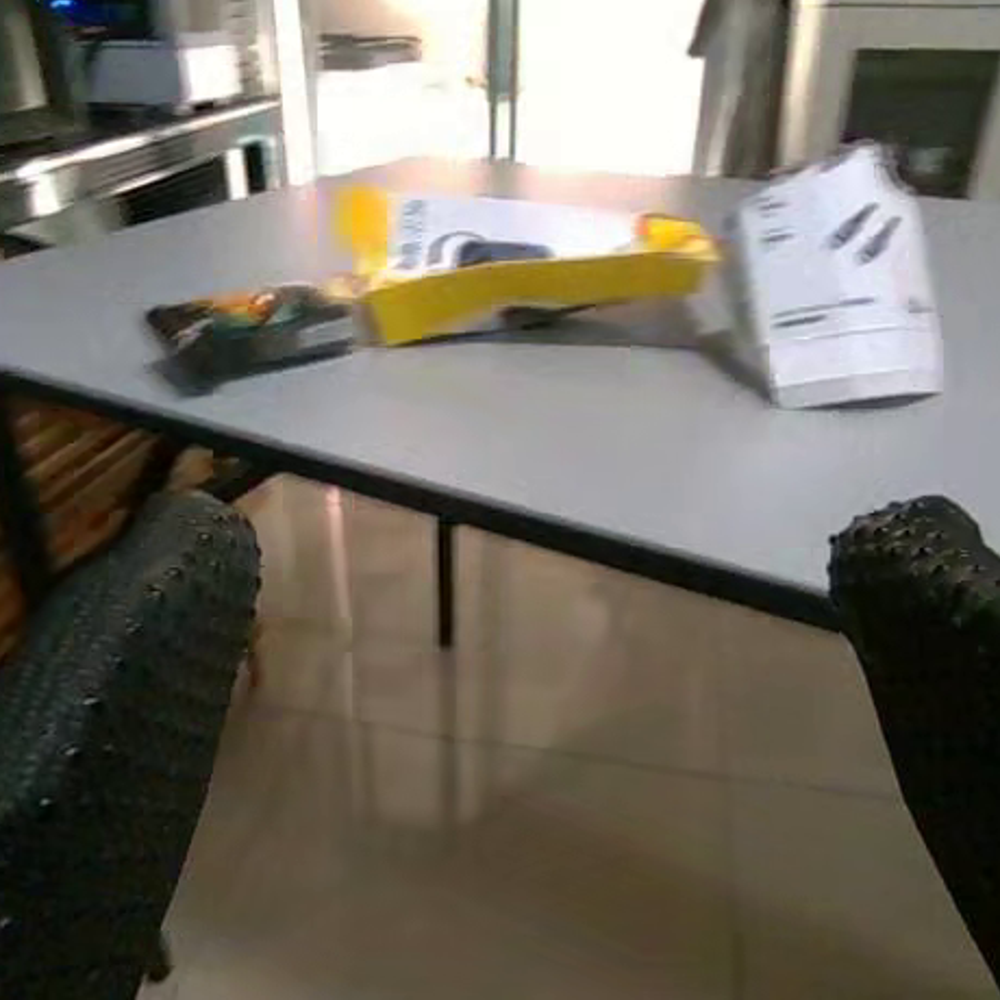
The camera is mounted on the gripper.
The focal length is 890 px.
[request] What gripper opening do I need for the white carton seen at 827,272?
[reply] 8.9 cm.
